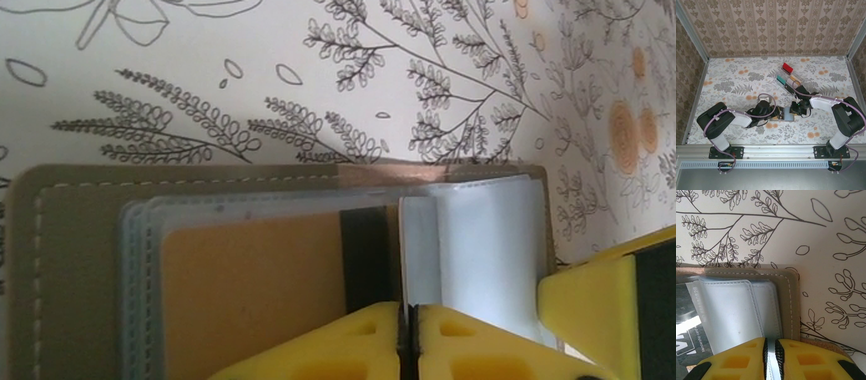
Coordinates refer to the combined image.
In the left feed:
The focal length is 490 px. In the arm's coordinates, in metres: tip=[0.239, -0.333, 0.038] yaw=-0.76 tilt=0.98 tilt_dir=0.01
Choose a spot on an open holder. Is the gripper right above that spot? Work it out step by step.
Open holder: at (65, 286)
Where the gripper would land: (344, 315)
Offset right in the picture ≈ -0.052 m
Offset up in the picture ≈ 0.011 m
Picture right, in the arm's axes = (cos(yaw), sin(yaw)) = (cos(-0.76), sin(-0.76)) = (0.725, -0.689)
Picture up, in the arm's axes = (-sin(yaw), cos(yaw)) = (0.689, 0.725)
Move = offset right × picture right + offset up × picture up = -0.052 × (0.725, -0.689) + 0.011 × (0.689, 0.725) = (-0.030, 0.044) m
Goal = tip + move = (0.239, -0.333) + (-0.030, 0.044) = (0.209, -0.289) m
Length of the move = √((-0.030)² + 0.044²) = 0.053 m
Lined up (within 0.02 m)? 0.053 ≥ 0.02, so no
